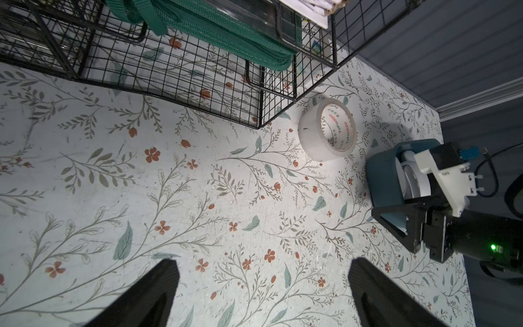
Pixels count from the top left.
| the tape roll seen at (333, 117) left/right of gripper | Right. |
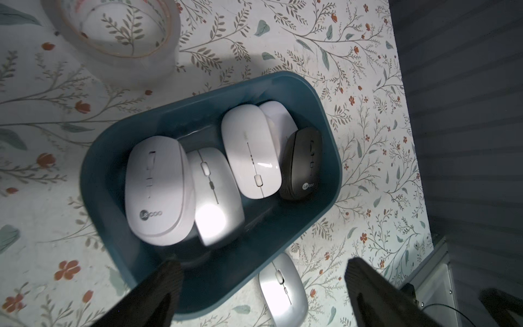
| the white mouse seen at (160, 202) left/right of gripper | Left. |
